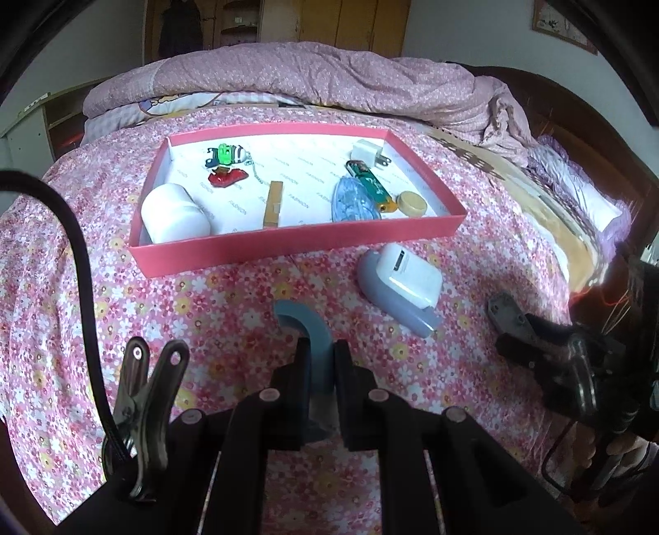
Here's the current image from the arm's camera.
Operator: Depth check: is pixel [151, 277] in front of pixel [167, 134] from the camera's point of view?
Robot: yes
Operator: Between pixel [403, 412] and pixel [251, 326], which is at greater depth?
Robot: pixel [251, 326]
Operator: What's the range from the camera to pixel [233, 312] in cm?
Robot: about 14.9 cm
Operator: Pixel [136, 220] and pixel [169, 370]: which one is nearer to the camera?
Robot: pixel [169, 370]
Operator: Estimate the distance that separates pixel [169, 370] and pixel [233, 312]. Measure in cm.
Robot: about 7.6 cm
Operator: How far apart are pixel [403, 412] and pixel [167, 134] in real space, point to point in cm?
Robot: about 45.9 cm
